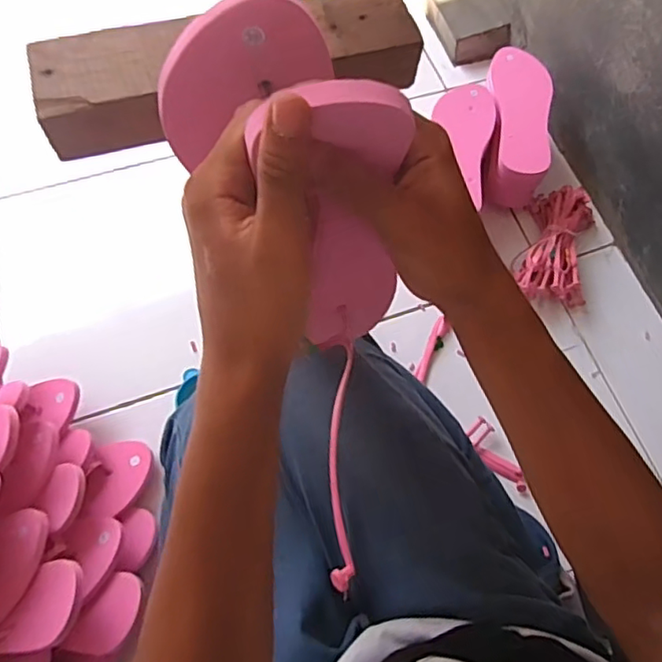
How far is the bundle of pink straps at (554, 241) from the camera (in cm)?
93.5
